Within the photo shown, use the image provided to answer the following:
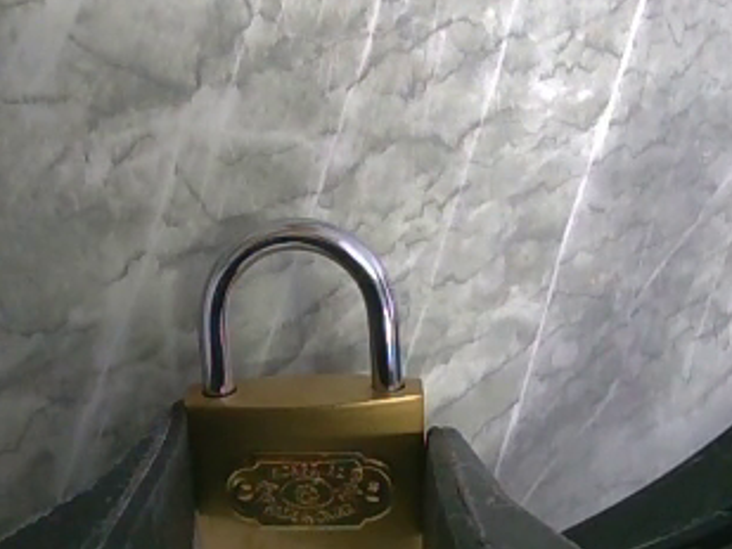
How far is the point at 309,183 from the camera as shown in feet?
0.535

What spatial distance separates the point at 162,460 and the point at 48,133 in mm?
49

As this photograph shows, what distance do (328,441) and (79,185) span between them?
2.07 inches

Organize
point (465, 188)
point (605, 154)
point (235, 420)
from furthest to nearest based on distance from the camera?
point (605, 154), point (465, 188), point (235, 420)

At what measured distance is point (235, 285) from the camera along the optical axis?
0.147 m

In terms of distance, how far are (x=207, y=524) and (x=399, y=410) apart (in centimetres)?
3.6

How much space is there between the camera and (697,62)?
243 mm

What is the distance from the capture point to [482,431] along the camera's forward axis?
0.678 ft

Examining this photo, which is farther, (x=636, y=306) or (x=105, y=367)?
(x=636, y=306)

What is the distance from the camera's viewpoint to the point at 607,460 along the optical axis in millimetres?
245

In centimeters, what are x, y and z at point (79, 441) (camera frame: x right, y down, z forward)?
(-4.4, 2.6, 14.0)

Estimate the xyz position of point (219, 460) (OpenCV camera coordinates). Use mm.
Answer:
(-23, 29, 141)

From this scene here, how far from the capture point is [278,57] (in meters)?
0.155

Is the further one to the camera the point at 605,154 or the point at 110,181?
the point at 605,154

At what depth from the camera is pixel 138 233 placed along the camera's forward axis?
14.2cm

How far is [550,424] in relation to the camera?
0.735ft

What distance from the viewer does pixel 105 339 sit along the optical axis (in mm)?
141

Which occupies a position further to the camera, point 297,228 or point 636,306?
point 636,306

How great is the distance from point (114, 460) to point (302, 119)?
0.064 meters

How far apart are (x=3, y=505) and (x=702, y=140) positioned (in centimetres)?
19.7

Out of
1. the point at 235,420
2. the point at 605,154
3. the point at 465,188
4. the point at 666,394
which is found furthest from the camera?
the point at 666,394

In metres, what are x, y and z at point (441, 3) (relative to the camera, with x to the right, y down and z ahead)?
(0.014, -0.051, 0.178)

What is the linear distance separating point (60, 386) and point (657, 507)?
0.342ft
